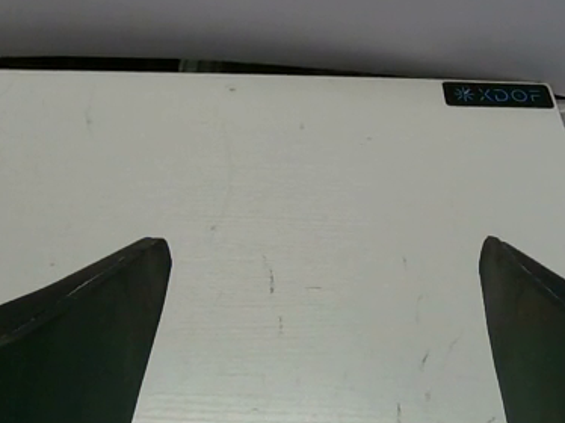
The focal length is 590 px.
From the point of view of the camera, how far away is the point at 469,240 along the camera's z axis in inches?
18.67

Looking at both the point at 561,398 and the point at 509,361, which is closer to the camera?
the point at 561,398

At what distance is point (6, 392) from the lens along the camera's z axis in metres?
0.087

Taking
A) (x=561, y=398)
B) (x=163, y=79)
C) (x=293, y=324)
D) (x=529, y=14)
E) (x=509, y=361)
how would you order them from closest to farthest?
(x=561, y=398), (x=509, y=361), (x=293, y=324), (x=529, y=14), (x=163, y=79)

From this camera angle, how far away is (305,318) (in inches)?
17.35

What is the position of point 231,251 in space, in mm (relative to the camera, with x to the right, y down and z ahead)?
(-39, 31, 474)

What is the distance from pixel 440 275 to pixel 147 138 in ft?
0.929

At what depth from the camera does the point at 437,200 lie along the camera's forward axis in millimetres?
498

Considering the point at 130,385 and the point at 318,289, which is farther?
the point at 318,289

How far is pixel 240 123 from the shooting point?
21.74 inches

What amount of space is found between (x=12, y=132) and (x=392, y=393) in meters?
0.397

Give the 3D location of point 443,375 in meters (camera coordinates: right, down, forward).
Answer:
(0.114, 0.116, 0.412)

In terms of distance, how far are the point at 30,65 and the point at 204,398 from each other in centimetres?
41.3

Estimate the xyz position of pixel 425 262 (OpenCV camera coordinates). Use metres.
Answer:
(0.114, 0.040, 0.464)

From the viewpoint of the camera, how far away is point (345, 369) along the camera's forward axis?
417mm

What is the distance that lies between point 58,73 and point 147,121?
0.372ft

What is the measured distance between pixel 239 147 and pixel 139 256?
15.90 inches

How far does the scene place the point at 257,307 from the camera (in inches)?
17.59

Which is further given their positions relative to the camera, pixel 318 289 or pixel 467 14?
pixel 467 14

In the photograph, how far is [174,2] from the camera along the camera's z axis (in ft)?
1.819

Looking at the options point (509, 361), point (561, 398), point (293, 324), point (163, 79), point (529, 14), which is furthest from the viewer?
point (163, 79)

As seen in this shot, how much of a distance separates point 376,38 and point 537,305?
1.635ft

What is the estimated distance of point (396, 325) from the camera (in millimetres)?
434
